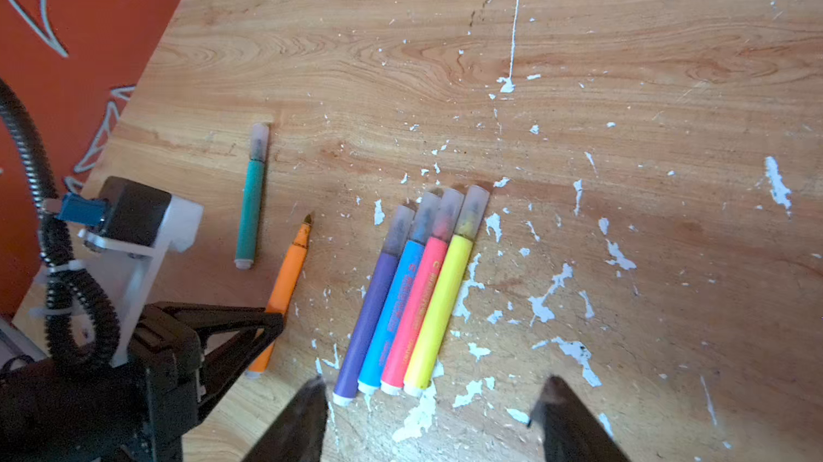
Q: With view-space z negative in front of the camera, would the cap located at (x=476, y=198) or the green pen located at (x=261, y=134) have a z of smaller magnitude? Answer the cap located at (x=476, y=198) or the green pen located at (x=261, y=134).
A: the cap
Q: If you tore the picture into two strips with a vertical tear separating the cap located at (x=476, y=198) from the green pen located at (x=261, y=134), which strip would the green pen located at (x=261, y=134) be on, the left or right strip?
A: left
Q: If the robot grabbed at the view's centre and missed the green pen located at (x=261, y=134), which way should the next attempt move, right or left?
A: left
